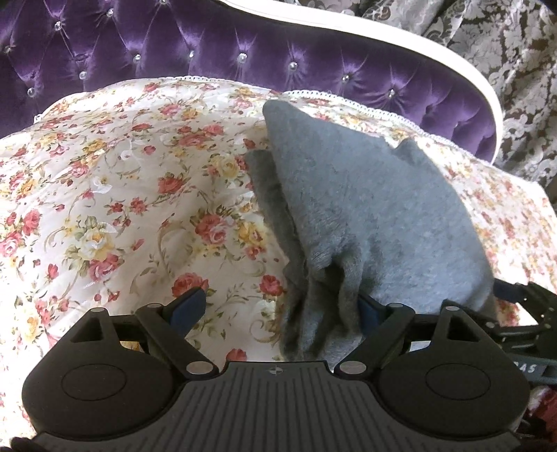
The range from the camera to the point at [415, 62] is 358 mm.
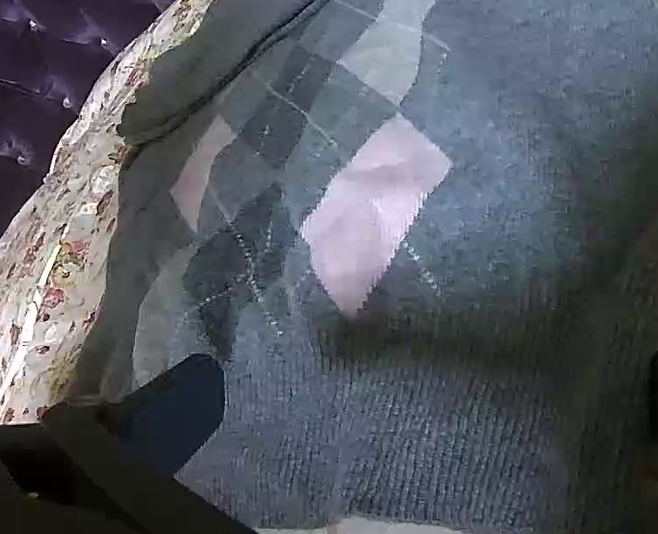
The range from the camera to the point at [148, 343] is 272 mm.
